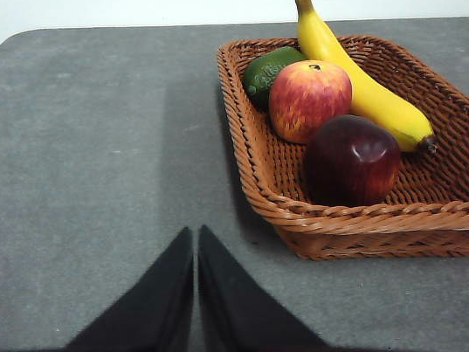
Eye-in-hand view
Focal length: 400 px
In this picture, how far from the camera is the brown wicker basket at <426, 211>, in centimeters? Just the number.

21.0

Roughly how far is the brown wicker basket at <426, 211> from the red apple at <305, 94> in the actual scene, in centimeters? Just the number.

13.8

